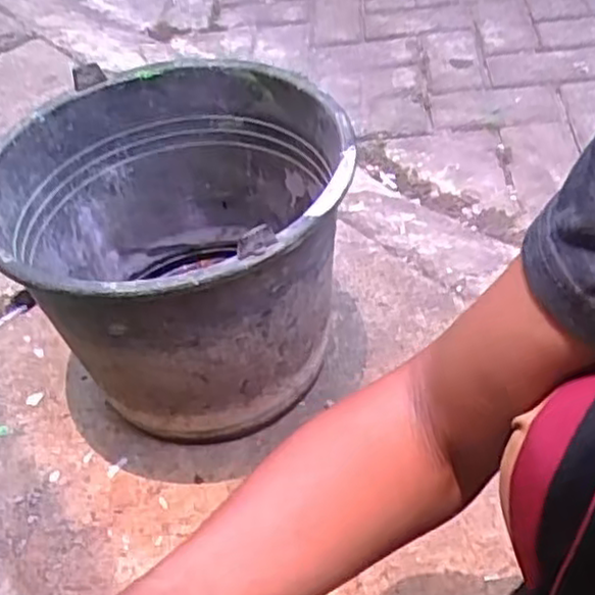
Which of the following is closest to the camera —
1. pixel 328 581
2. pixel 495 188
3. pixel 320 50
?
pixel 328 581

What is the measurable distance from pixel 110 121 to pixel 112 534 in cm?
39.2

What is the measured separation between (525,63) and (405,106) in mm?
256

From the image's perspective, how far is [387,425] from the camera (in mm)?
356

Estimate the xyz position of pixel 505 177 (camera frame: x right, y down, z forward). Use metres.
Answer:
(0.318, -0.184, 1.124)

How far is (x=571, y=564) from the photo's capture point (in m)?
0.23

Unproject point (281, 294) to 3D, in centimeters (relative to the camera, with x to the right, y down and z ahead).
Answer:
(-1.3, -0.2, 58.0)

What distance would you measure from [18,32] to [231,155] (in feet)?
2.99

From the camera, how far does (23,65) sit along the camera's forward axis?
1323mm

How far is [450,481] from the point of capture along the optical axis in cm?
35.4

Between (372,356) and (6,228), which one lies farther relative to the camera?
(372,356)

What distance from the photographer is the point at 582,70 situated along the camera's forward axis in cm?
131.3

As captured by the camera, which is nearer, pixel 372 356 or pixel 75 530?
pixel 75 530

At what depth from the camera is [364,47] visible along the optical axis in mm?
1496

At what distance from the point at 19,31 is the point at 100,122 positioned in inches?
34.24

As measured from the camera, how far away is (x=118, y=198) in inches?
30.74

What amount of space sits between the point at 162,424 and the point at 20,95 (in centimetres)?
81.0

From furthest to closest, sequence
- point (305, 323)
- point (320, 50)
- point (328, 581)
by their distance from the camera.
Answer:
1. point (320, 50)
2. point (305, 323)
3. point (328, 581)

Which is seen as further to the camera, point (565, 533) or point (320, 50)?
point (320, 50)

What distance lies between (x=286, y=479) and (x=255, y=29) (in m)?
1.43

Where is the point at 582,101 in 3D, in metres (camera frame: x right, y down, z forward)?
(0.479, -0.330, 1.234)

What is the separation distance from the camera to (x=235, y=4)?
1727 millimetres

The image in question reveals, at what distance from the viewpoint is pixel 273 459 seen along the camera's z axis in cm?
35.0
